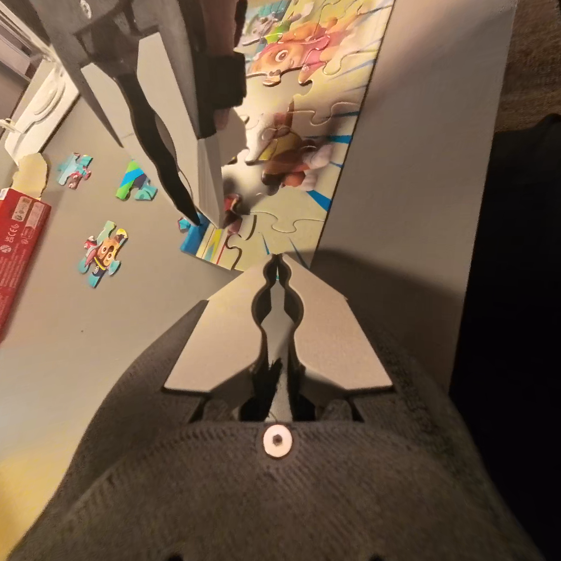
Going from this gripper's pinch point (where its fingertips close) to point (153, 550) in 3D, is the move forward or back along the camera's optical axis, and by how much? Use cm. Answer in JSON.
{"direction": "back", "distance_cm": 11.5}

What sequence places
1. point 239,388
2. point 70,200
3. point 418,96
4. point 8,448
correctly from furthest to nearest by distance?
point 70,200
point 8,448
point 418,96
point 239,388

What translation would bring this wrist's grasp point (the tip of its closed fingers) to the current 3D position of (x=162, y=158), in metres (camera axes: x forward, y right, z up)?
(0.002, -0.078, 0.065)

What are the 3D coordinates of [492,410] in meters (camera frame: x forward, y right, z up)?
(0.101, 0.091, -0.056)

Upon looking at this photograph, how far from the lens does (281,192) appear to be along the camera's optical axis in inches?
6.76

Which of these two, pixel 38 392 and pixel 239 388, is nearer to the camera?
pixel 239 388

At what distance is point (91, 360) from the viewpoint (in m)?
0.202

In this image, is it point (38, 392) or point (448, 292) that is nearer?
point (448, 292)

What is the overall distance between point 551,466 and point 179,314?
0.206 meters

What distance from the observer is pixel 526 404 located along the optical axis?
0.320 ft

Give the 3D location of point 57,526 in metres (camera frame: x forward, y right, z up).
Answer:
(0.042, -0.040, -0.044)

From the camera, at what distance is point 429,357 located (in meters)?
0.114

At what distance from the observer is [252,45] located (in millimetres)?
227

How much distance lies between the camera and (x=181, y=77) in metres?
0.108

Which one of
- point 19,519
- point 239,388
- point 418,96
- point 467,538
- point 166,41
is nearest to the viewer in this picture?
point 467,538

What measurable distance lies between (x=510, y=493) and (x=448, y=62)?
0.228 m

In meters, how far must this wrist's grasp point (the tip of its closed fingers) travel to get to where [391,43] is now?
0.173

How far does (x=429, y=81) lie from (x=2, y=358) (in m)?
0.460

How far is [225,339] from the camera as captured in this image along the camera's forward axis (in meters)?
0.078

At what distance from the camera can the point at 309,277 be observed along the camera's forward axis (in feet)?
0.362

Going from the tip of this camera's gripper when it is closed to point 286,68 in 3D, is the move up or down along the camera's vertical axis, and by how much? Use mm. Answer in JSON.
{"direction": "up", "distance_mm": 166}

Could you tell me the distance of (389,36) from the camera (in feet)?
0.555

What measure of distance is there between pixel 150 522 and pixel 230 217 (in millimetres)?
171

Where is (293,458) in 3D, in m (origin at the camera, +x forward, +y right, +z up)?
(0.048, 0.003, -0.036)

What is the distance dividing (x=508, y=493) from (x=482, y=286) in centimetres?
8.5

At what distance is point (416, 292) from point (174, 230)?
18.8cm
